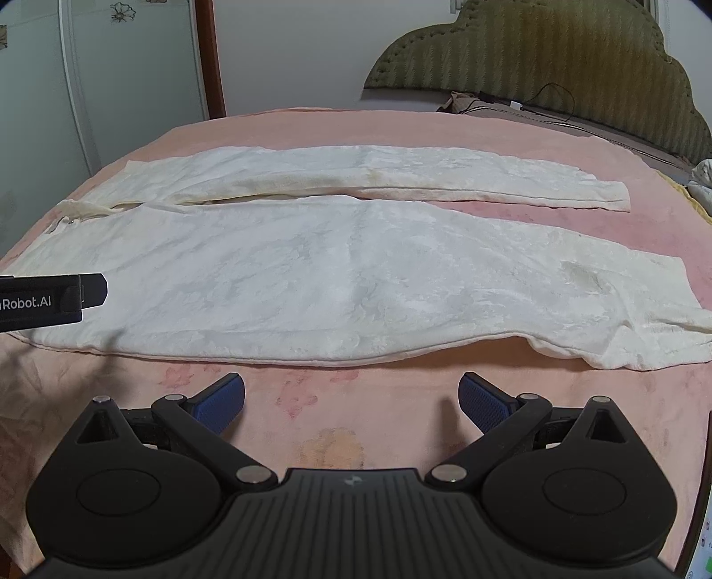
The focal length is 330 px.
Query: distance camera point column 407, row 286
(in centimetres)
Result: 20.0 cm
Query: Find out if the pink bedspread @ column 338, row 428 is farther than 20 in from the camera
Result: no
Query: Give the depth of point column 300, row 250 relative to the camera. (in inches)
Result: 9.3 in
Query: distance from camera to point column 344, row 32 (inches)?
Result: 40.7 in
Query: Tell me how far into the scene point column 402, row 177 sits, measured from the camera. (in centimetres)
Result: 30.2 cm
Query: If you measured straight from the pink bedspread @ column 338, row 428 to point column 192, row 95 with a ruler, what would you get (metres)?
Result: 1.559 m
